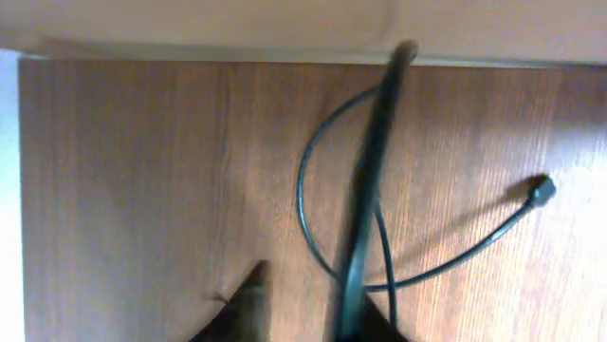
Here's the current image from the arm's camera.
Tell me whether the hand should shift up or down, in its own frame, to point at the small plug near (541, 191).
Down.
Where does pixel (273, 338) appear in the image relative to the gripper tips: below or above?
Below.
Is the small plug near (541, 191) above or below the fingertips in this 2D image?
Above.
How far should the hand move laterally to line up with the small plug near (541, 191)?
Right by 18.3 cm.
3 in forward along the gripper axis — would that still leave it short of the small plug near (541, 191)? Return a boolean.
True
